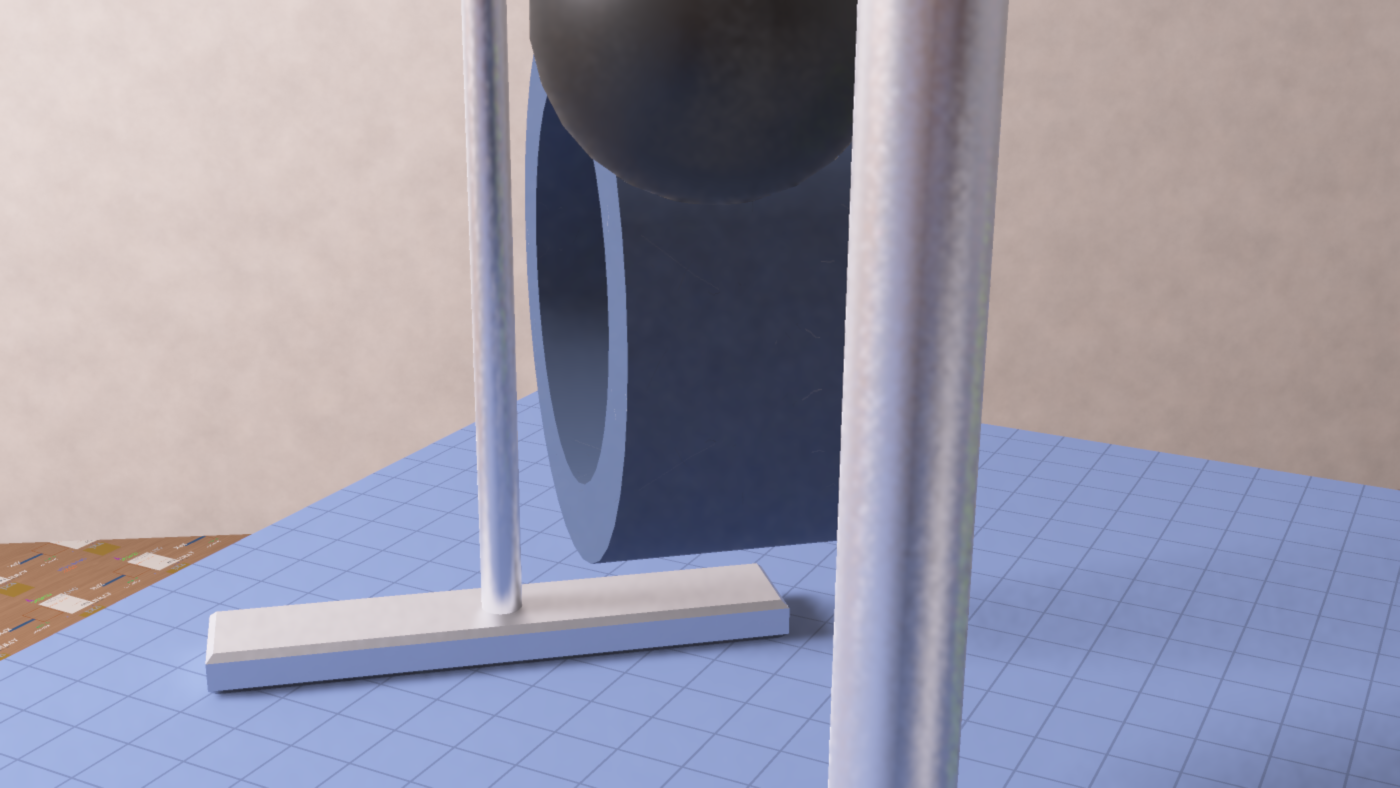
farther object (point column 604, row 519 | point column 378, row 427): Point column 378, row 427.
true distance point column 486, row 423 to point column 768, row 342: 191 mm.
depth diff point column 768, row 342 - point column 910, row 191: 142 mm.
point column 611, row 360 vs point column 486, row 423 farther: Point column 486, row 423.
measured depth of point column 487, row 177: 424 mm.
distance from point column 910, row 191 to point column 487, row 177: 310 mm.
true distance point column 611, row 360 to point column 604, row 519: 32 mm.
